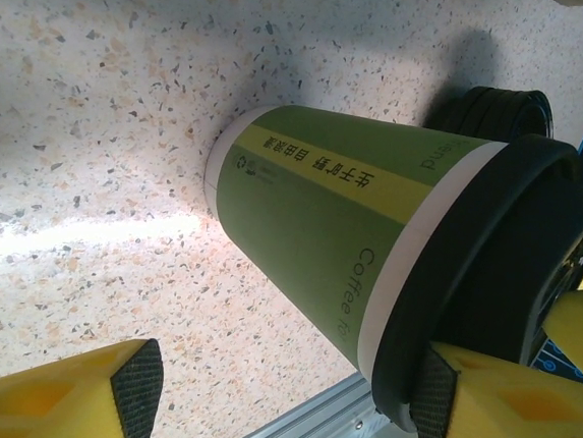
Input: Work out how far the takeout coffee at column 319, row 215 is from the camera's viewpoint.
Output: 10.7 centimetres
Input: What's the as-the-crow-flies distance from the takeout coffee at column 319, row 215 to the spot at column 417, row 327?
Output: 3.9 centimetres
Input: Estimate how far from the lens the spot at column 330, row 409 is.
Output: 35.8 centimetres
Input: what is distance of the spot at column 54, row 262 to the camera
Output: 13.6 centimetres
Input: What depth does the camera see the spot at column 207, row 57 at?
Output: 14.2 centimetres
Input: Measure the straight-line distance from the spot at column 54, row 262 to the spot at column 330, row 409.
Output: 29.6 centimetres
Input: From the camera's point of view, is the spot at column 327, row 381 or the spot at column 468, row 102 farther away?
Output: the spot at column 327, row 381
